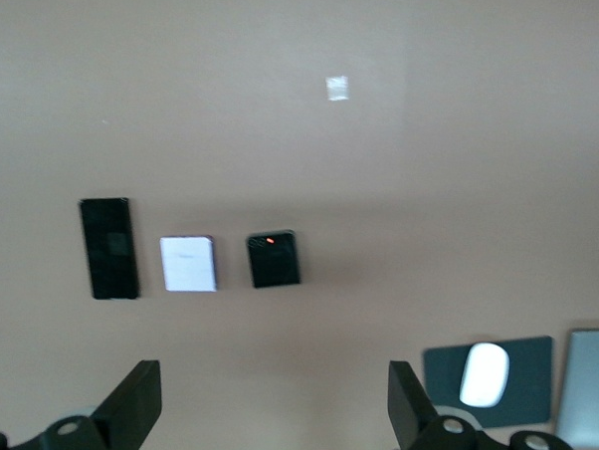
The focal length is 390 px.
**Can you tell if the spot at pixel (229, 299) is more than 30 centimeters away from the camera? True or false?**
True

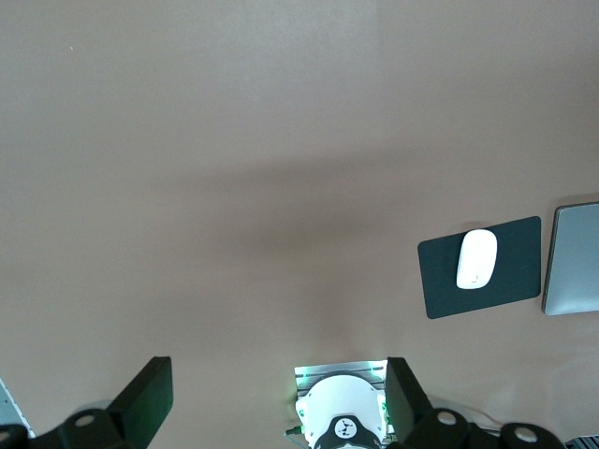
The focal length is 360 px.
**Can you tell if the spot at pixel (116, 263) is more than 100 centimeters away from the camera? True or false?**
False

